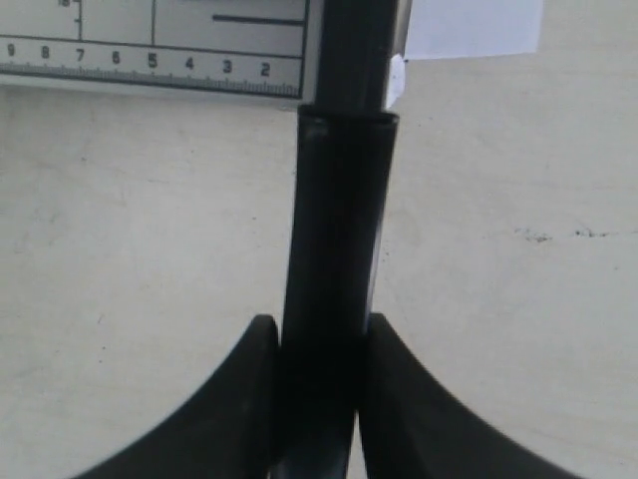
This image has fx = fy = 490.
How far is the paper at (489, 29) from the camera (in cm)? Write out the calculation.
Real span ≈ 3.8 cm
Edges: (409, 29), (539, 29)
Apparent span = 539 − 409 = 130 px
Distance from the camera = focal length × real span ÷ apparent span = 490 × 3.8 ÷ 130 = 14.3 cm
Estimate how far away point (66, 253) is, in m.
0.186
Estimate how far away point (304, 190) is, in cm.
9.6
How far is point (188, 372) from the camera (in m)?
0.188
